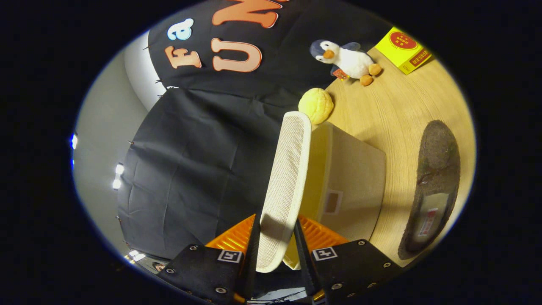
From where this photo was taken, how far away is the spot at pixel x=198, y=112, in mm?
988
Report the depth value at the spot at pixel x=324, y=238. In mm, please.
87
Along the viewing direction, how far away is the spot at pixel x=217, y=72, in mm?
758
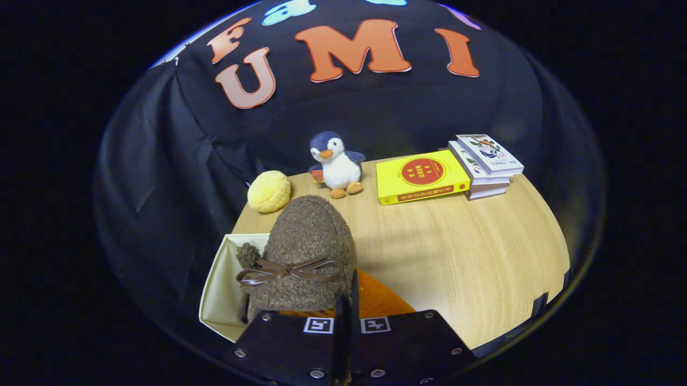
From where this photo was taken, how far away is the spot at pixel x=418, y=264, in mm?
353
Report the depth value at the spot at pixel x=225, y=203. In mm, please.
856
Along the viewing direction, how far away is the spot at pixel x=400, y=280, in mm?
337
